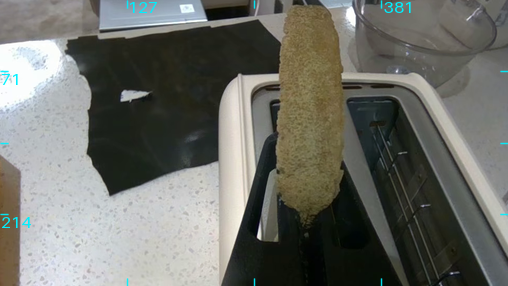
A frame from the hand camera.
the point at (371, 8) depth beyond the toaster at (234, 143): 30.1 centimeters.
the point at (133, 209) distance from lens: 31.9 centimeters.
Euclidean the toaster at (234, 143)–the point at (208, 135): 22.8 centimeters.
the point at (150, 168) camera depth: 35.0 centimeters.
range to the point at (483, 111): 43.5 centimeters.
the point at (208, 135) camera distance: 38.5 centimeters.
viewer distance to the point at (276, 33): 54.1 centimeters.
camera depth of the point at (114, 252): 28.9 centimeters.
